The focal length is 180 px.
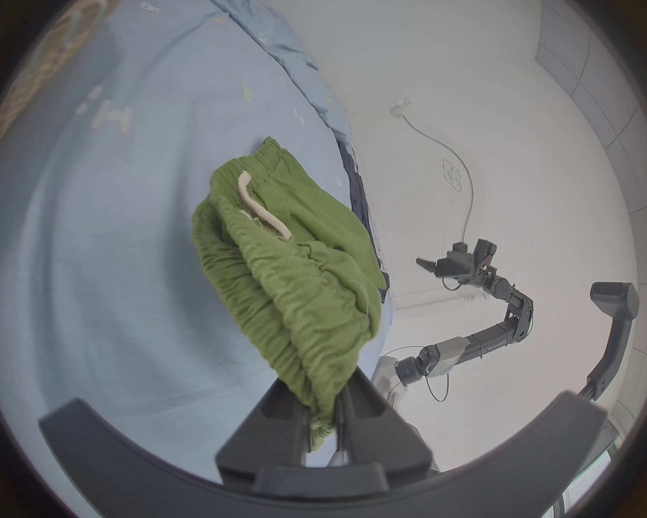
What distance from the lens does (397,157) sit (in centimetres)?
99.0

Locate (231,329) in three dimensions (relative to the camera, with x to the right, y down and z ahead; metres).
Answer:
(-0.073, 0.056, 0.125)

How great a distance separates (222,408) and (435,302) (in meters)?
1.03

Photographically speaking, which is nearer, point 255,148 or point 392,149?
point 255,148

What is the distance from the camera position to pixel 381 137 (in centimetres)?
104.0

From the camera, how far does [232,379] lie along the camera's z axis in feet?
0.36

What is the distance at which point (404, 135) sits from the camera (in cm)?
97.2

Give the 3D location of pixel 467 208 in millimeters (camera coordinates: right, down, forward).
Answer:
(801, -280, 797)

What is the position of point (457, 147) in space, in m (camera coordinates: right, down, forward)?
(0.825, -0.687, 0.817)

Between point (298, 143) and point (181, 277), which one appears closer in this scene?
point (181, 277)

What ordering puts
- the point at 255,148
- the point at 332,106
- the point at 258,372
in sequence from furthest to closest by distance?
the point at 332,106 > the point at 255,148 > the point at 258,372

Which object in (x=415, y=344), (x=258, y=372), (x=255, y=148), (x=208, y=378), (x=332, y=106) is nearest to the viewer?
(x=208, y=378)

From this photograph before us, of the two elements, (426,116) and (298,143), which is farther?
(426,116)

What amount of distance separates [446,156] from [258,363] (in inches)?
50.92

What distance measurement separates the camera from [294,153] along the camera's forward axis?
11.83 inches

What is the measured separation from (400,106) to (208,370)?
5.321 ft

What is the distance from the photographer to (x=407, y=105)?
0.96 metres

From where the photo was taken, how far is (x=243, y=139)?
0.593 feet

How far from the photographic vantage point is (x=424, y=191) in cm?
91.3

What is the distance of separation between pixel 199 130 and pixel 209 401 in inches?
8.99

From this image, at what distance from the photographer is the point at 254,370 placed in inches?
5.16

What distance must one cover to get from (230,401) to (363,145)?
1.39m

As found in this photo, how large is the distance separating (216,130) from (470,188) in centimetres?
118.0
